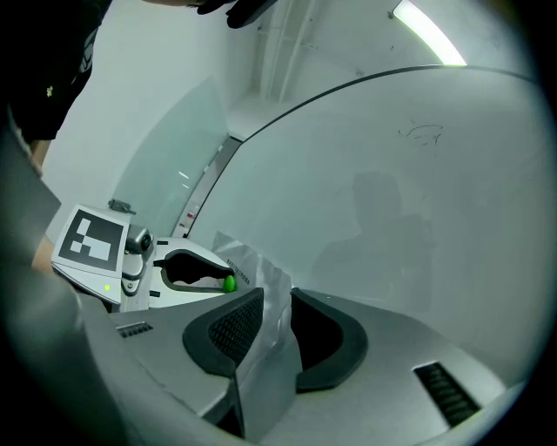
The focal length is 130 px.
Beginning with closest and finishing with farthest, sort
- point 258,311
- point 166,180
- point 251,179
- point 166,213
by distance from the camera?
point 258,311 < point 251,179 < point 166,180 < point 166,213

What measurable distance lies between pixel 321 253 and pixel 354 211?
0.047 meters

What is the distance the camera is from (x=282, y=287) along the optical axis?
0.123 meters

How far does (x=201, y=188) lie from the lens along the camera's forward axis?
1.578 meters

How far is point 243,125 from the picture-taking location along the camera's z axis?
166.3cm

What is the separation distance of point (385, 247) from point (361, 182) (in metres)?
0.065

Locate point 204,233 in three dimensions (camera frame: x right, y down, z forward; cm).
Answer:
(-23.5, 3.6, 37.9)

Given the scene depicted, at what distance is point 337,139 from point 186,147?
4.972 ft

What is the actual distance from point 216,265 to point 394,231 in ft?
0.649

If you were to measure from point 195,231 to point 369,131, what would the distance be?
1.982 ft

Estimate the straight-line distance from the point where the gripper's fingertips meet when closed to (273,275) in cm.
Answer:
2.7

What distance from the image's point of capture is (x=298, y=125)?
0.269 m

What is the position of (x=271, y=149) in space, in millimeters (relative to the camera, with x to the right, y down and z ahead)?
(-20, -180, 305)

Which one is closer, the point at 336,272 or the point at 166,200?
the point at 336,272

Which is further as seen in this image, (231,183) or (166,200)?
(166,200)

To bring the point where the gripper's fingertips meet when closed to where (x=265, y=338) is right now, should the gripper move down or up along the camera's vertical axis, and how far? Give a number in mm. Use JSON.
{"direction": "down", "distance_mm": 67}

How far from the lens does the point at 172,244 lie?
14.4cm

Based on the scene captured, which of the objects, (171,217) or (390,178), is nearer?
(390,178)

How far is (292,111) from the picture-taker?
35.2 cm

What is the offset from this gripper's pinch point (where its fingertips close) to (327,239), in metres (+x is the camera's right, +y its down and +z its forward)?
(0.049, -0.037, 0.004)

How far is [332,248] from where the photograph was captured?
0.104m

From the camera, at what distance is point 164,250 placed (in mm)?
131

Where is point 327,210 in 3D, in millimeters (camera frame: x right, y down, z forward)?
(48, -11, 125)

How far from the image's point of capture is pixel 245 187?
0.297 metres

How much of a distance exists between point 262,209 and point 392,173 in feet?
0.568

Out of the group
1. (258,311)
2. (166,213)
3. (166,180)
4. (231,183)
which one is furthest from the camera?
(166,213)

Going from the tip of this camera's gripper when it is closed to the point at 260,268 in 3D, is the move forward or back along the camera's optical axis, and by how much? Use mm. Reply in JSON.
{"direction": "forward", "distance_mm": 38}
